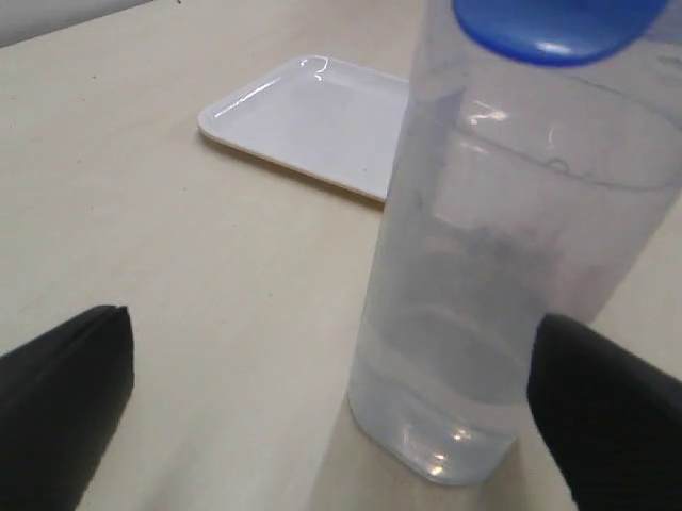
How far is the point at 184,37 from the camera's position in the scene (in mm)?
493

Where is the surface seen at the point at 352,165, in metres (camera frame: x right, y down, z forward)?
(0.009, -0.043, 0.342)

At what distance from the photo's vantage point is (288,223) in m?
0.29

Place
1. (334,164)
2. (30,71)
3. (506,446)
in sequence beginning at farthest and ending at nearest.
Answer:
1. (30,71)
2. (334,164)
3. (506,446)

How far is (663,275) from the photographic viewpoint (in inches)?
11.68

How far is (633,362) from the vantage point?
0.276 ft

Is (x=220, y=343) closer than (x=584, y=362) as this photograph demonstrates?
No

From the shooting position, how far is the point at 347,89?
44.5 cm

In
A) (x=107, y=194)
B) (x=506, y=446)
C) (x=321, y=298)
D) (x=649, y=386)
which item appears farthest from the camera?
(x=107, y=194)

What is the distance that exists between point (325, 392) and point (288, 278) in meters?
0.07

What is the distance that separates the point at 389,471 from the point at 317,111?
283 mm

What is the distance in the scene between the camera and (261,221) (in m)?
0.28

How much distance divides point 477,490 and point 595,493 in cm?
10.6

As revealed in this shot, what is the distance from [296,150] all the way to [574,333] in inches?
10.74

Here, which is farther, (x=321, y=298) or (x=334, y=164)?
(x=334, y=164)

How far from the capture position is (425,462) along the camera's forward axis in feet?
0.60

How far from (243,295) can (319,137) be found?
161 millimetres

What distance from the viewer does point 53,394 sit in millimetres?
77

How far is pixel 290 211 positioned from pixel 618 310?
178 millimetres

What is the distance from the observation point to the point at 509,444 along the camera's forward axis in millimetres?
193

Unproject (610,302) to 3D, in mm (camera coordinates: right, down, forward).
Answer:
(139, 36, 271)

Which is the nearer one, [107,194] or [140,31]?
[107,194]

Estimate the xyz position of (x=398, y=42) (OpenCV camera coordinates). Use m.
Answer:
(0.064, -0.206, 0.571)
